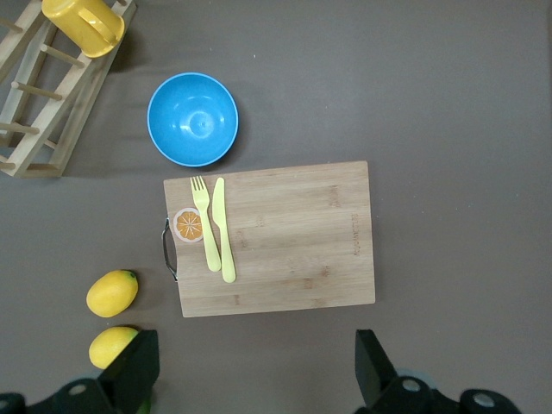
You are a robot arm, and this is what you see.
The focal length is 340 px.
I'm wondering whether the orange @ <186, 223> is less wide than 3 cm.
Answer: No
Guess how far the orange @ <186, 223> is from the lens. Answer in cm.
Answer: 54.2 cm
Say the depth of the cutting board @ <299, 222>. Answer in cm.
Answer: 54.0 cm
